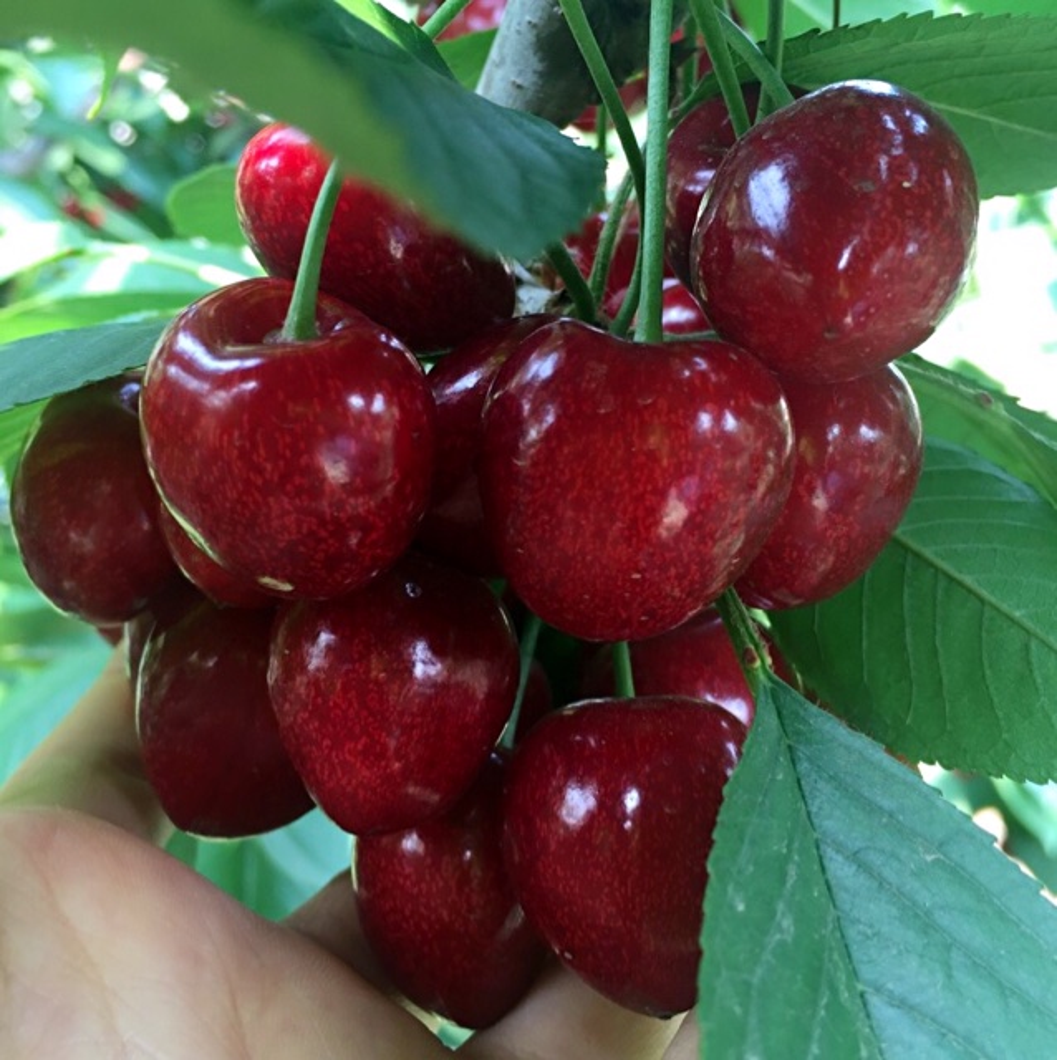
I need the width of the cherry cluster. No need to be exact.
Answer:
~9 cm
Confirm or deny: the cherry near (630, 477) is wider than 4.7 cm. Reply YES or NO.
Answer:
NO
Depth estimate for the cherry stem near (312, 262), please. No need to be exact.
Answer:
~14 cm
How far are the cherry near (630, 477) and the cherry stem near (312, 262) from each other? No need to be exact.
Answer:
~3 cm
